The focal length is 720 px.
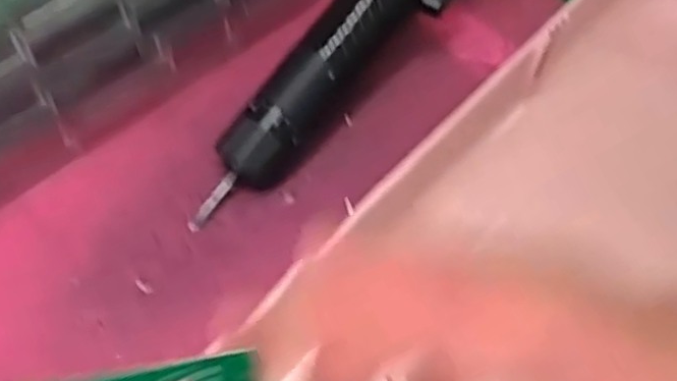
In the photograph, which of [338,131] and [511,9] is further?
[511,9]

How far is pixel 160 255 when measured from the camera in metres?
0.319

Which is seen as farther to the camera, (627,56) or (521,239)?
(627,56)

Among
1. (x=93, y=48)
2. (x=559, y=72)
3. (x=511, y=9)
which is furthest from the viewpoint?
(x=511, y=9)

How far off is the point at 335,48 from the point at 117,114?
0.356 feet

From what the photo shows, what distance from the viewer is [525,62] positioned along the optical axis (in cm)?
33.4

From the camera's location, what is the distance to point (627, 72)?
0.385 m

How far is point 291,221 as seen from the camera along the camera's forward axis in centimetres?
33.2

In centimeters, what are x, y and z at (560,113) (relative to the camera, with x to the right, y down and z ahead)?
(11.1, -3.9, 36.7)

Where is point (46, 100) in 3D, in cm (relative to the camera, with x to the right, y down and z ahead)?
(-13.0, -4.0, 31.5)

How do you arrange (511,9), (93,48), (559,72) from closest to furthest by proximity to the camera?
(93,48)
(559,72)
(511,9)

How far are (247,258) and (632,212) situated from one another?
18.5 centimetres

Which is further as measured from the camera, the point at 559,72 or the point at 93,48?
the point at 559,72

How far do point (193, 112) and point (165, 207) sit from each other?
51mm

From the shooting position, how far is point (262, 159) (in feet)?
1.065

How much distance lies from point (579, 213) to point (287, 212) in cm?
14.1

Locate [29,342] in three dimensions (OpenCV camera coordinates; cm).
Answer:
(-12.9, 6.3, 29.6)

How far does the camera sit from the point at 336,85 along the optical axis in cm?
33.9

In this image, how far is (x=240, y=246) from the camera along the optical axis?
1.068ft

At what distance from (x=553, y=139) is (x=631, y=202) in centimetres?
4.8

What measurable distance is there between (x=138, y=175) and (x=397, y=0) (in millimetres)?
148

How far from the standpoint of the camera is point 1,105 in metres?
0.301

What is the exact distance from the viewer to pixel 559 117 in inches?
14.44
